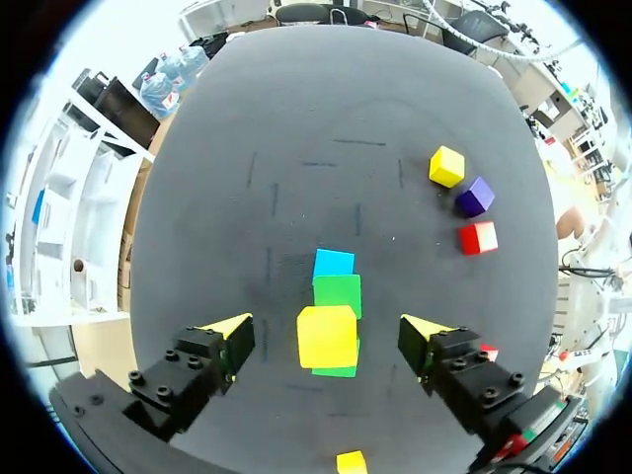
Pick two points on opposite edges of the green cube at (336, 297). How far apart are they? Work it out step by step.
Actual span: about 3.0 cm
Edges: (314, 298), (361, 296)
Apparent span = sqrt((361 - 314)^2 + (298 - 296)^2) = 47 px
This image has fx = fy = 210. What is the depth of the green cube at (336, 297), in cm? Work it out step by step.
Distance = focal length * actual span / apparent span = 210 * 3.0 / 47 = 13.4 cm
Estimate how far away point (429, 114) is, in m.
0.22
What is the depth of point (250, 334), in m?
0.10
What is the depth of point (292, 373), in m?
0.18
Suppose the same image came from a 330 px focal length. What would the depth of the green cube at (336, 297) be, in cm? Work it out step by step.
Distance = focal length * actual span / apparent span = 330 * 3.0 / 47 = 21.1 cm
